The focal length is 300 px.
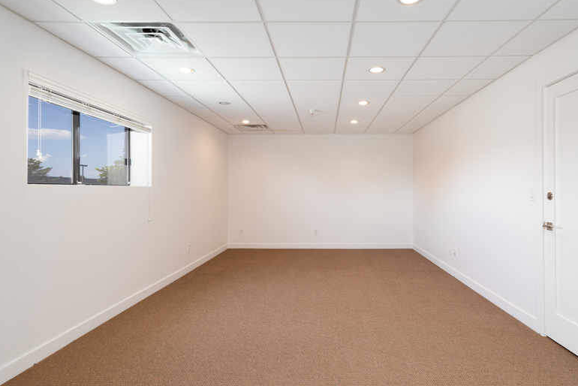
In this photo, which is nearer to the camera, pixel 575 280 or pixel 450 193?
pixel 575 280

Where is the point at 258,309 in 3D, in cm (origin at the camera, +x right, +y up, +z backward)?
(-31, -131, -337)

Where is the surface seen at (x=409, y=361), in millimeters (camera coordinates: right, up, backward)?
(943, -1307, -2164)

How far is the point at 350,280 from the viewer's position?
4.25m

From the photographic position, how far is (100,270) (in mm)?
3111

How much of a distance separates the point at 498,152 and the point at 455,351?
2.18m

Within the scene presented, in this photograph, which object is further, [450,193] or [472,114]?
[450,193]

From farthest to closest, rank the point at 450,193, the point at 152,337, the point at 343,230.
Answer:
the point at 343,230 > the point at 450,193 > the point at 152,337

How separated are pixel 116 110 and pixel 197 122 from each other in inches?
76.3

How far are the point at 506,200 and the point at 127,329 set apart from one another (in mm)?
4039

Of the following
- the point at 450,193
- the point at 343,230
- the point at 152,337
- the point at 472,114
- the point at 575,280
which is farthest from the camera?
the point at 343,230

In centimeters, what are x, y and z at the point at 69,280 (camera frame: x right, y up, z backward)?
(-185, -75, -276)

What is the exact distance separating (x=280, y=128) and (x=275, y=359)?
448cm

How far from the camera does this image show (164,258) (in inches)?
165

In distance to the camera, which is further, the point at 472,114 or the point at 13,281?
the point at 472,114

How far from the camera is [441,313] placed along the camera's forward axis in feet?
9.78

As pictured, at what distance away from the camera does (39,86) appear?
2.54 meters

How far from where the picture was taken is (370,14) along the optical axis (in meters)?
2.05

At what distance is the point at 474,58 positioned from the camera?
103 inches

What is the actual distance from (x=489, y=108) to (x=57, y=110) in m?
4.37

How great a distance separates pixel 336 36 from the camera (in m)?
2.36

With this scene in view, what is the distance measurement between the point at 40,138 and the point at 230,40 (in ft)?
5.55

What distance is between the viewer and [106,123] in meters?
3.39
